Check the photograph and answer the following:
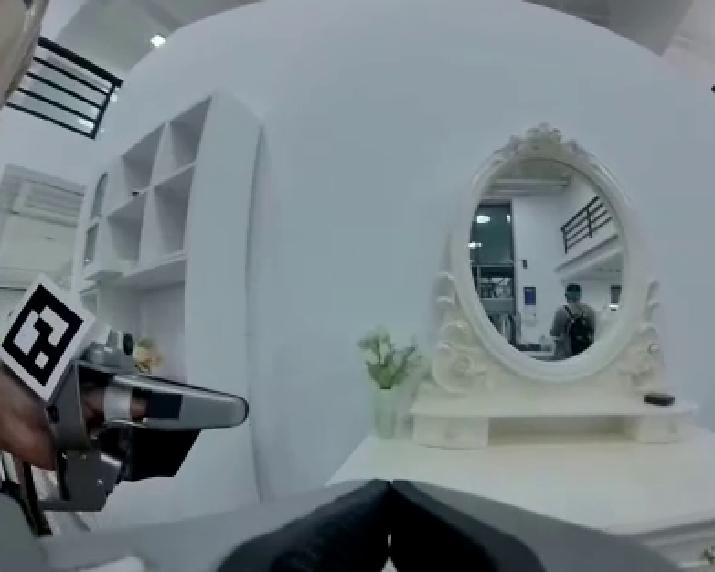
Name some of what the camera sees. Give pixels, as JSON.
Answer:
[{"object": "oval mirror", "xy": [547, 271]}]

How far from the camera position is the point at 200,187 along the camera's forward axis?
33.92 inches

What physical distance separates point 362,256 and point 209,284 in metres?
0.506

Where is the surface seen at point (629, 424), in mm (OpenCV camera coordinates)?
(676, 314, 435)

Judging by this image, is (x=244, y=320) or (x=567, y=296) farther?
(x=244, y=320)

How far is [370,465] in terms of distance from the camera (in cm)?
49.9

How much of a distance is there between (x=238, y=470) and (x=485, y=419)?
0.902 metres

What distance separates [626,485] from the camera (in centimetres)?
27.5

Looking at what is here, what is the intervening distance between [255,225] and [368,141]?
0.510m

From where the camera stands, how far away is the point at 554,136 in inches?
25.75

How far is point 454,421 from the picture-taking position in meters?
0.543

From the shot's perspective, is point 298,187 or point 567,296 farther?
point 298,187

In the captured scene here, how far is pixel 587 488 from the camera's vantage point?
301 millimetres

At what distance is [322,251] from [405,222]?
283mm

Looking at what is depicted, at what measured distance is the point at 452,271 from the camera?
2.336 feet

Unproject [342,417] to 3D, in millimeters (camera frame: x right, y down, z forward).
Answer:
(-54, 417, 818)

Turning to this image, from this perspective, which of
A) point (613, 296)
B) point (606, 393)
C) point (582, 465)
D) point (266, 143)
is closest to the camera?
point (582, 465)

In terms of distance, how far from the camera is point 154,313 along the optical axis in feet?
3.861
